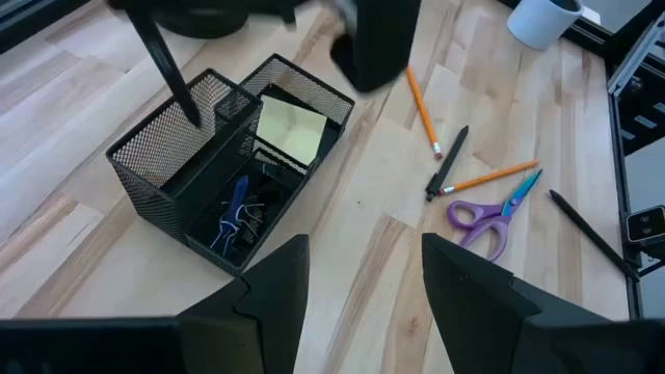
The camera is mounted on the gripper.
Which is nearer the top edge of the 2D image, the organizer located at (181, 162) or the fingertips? The organizer located at (181, 162) is closer to the top edge than the fingertips.
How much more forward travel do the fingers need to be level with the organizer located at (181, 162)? 7.9 inches more.
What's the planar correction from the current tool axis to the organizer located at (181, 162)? The in-plane displacement from the gripper axis to the organizer located at (181, 162) amounts to 6.0 inches to the left and 1.0 inches down.
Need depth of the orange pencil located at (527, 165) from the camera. It's about 15.5 inches away.
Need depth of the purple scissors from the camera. Somewhere near 14.0 inches.
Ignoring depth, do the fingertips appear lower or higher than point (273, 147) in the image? In the image, the fingertips appear lower than point (273, 147).
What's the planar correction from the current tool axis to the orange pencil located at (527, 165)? Go 8.5 inches to the right and 2.1 inches down.
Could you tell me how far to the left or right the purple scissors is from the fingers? Approximately 6.1 inches to the right.
